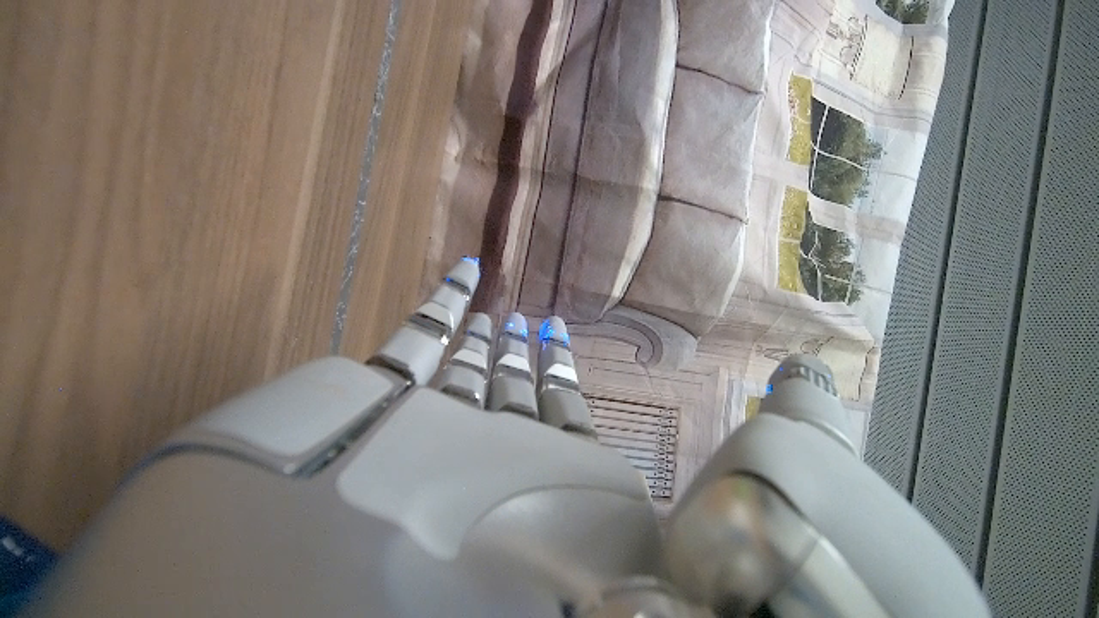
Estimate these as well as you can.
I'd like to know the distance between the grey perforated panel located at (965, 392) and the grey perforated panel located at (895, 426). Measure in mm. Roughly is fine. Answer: Roughly 193 millimeters.
